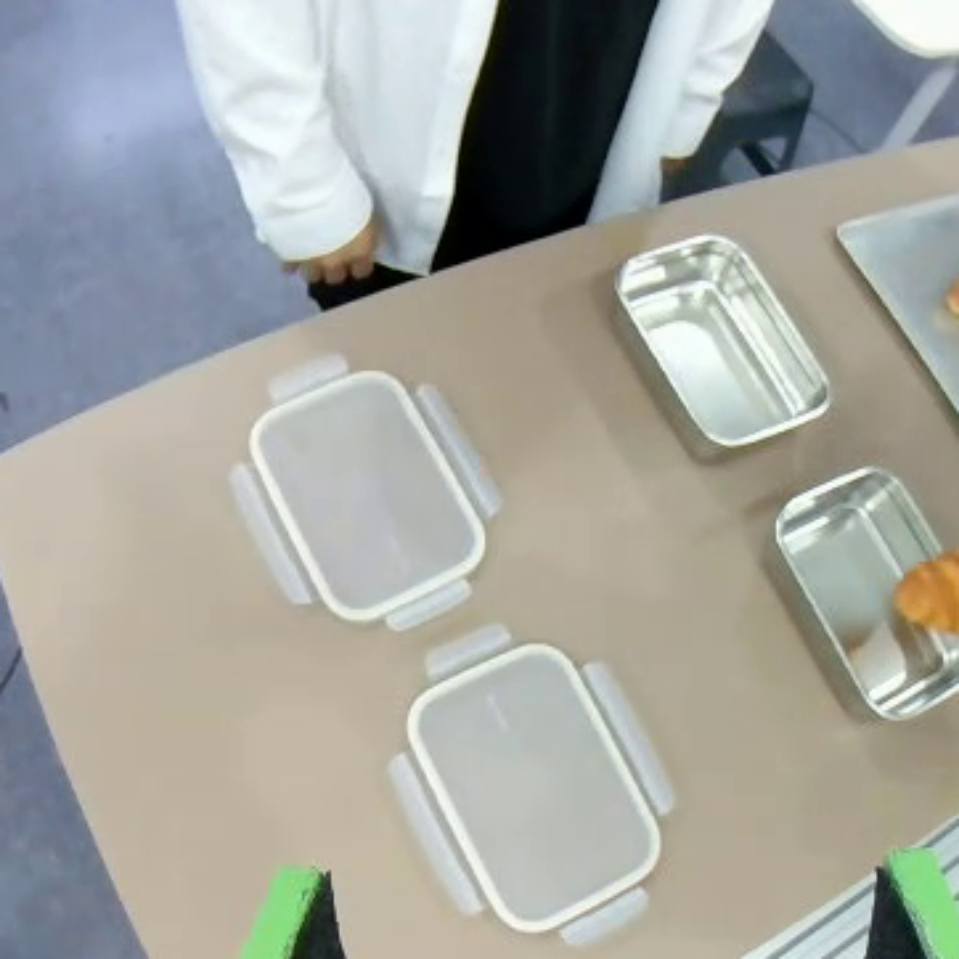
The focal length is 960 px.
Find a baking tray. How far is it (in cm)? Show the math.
Position in the image: (732, 372)
Edges: (671, 248), (766, 438)
Apparent span = √((766 − 671)² + (438 − 248)²) = 212 px
Physical span ≈ 18.2 cm
Depth = focal length × physical span / apparent span = 960 × 18.2 / 212 = 82.4 cm
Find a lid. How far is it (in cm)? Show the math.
Position in the image: (369, 499)
Edges: (288, 532), (441, 453)
Apparent span = √((441 − 288)² + (532 − 453)²) = 172 px
Physical span ≈ 13.0 cm
Depth = focal length × physical span / apparent span = 960 × 13.0 / 172 = 72.6 cm
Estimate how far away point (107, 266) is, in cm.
162.6
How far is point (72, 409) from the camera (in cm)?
154.0
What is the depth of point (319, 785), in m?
0.638
